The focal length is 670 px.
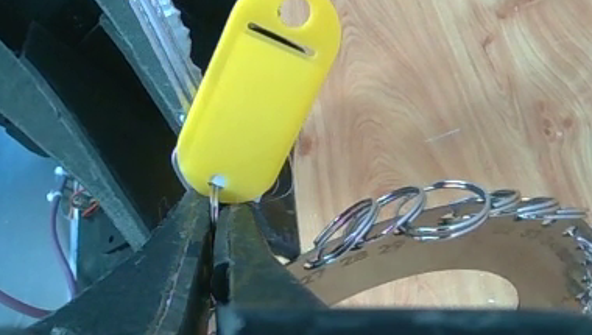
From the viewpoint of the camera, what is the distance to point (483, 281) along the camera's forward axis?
37.1 cm

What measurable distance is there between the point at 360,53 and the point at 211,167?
0.356 m

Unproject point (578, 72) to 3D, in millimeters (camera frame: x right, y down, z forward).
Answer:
(157, -54, 383)

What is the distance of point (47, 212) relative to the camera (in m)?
0.645

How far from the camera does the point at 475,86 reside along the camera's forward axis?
41.8 cm

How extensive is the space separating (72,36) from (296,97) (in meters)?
0.082

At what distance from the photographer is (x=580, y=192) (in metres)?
0.359

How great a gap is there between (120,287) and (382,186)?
0.349 meters

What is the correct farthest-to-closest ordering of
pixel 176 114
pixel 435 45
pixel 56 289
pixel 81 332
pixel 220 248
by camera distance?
1. pixel 56 289
2. pixel 435 45
3. pixel 176 114
4. pixel 220 248
5. pixel 81 332

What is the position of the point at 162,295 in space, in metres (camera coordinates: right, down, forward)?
(-0.018, 0.017, 0.090)

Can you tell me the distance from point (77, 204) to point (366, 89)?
1.012 ft

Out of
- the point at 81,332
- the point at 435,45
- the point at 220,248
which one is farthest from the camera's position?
the point at 435,45

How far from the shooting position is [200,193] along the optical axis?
5.66 inches

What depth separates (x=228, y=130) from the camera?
0.461 ft

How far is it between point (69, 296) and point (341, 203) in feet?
0.878

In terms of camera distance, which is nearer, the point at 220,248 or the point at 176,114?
the point at 220,248

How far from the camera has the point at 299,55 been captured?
0.136m

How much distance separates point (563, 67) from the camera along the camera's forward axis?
0.389 meters

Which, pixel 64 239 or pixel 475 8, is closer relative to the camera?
pixel 475 8

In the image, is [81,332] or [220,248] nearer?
[81,332]

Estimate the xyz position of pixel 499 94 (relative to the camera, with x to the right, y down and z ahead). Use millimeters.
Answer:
(120, -44, 407)

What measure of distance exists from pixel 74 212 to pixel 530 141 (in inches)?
16.43

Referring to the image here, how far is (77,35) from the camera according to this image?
184 millimetres
